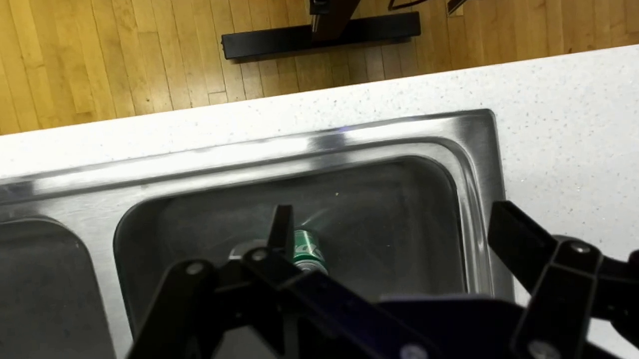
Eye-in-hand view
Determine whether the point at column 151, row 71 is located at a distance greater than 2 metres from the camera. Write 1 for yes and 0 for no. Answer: 0
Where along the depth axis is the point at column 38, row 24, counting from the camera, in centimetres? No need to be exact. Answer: 109 centimetres.
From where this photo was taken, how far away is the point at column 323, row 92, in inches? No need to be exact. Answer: 14 inches.
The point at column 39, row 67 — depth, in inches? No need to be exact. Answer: 43 inches.
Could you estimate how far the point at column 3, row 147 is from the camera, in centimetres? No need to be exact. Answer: 33 centimetres.
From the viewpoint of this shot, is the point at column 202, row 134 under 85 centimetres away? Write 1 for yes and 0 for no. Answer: 1
